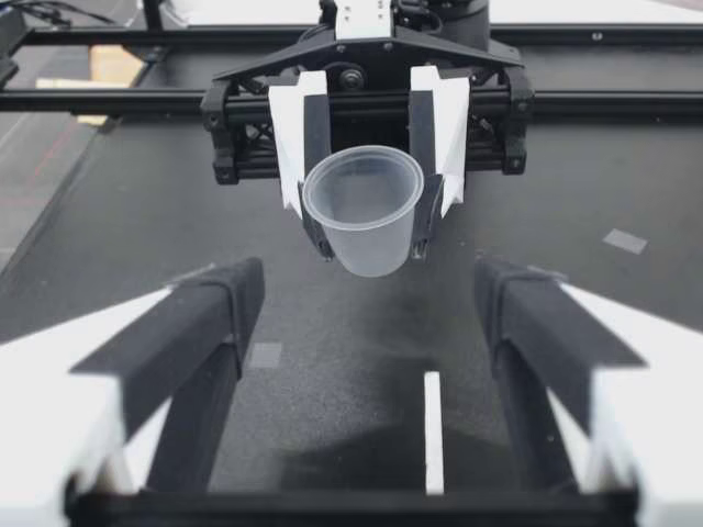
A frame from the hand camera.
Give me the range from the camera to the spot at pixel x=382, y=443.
Roughly 40.3cm.
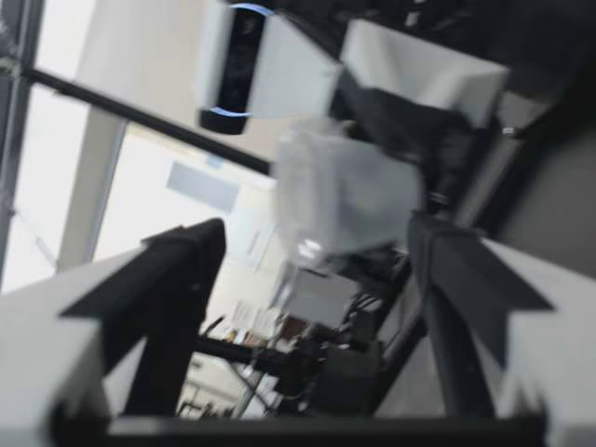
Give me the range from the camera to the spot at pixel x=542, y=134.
Roughly 63.0cm.
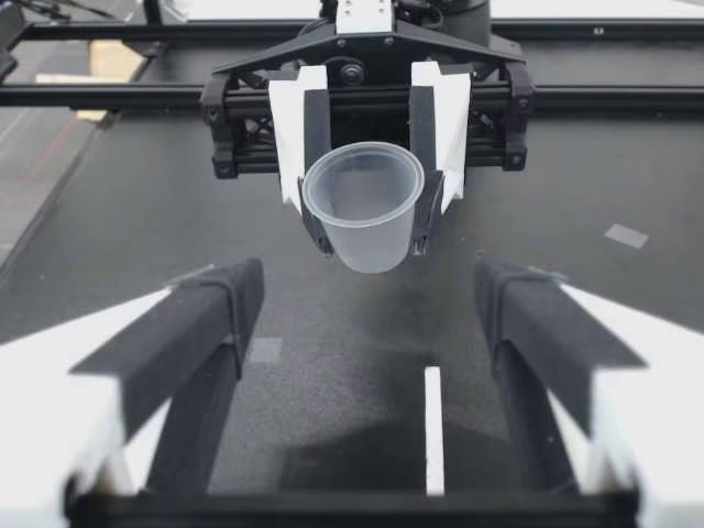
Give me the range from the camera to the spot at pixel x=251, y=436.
Roughly 40.7cm.
